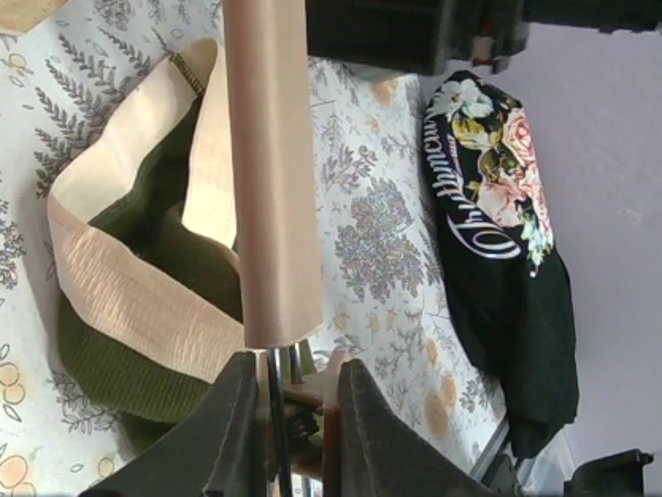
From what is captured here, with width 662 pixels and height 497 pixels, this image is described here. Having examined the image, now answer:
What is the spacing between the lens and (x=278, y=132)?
0.125 meters

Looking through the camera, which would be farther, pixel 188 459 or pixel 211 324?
pixel 211 324

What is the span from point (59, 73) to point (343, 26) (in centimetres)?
14.0

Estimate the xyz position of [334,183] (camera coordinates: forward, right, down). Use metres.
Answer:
(0.524, 0.002, -0.049)

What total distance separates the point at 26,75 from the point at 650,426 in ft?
2.470

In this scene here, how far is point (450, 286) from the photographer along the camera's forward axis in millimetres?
645

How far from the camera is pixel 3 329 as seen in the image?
0.263m

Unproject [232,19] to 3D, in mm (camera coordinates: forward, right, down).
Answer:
(123, -18, -41)

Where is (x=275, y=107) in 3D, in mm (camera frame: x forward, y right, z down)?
(124, -10, -25)

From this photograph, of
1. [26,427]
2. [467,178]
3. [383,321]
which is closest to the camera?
[26,427]

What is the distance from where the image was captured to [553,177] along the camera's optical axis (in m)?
0.774

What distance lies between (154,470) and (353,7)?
24.0cm

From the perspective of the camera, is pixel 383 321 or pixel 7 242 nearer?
pixel 7 242

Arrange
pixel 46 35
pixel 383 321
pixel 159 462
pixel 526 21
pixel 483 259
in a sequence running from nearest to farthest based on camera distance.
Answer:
pixel 159 462 < pixel 526 21 < pixel 46 35 < pixel 383 321 < pixel 483 259

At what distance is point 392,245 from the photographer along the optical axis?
1.897 feet

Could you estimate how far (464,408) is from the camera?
61.0 cm

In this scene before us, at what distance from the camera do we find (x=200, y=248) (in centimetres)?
31.3

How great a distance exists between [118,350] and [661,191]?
0.638 meters

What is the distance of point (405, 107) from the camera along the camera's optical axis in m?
0.690

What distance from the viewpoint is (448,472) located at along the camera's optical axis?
8.4 centimetres

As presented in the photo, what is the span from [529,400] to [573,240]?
0.213m

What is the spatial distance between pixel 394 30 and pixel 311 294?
0.176m

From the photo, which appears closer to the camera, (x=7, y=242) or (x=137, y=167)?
(x=7, y=242)
